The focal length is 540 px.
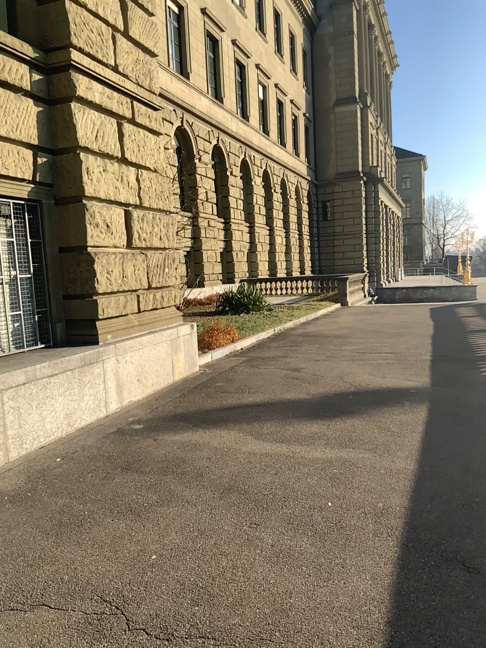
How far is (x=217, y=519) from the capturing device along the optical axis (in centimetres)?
323

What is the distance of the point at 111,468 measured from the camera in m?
4.00

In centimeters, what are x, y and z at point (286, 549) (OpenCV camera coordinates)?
(24, 125, 289)

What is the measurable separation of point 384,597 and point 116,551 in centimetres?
139

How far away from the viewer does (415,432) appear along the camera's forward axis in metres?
4.66

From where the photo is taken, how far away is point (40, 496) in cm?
356

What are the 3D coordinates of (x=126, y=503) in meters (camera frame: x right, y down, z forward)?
(-0.73, 1.19, 3.43)

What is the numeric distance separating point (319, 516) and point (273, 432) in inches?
58.3

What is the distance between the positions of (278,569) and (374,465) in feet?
5.01

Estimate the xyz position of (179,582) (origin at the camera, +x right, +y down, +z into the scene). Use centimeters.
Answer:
(-30, 128, 260)

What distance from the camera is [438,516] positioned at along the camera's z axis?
3238 millimetres

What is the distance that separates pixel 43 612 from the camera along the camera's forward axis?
2.40m

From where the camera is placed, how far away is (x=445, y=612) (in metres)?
2.37

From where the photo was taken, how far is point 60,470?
13.0ft

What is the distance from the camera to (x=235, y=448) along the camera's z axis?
4.37 metres
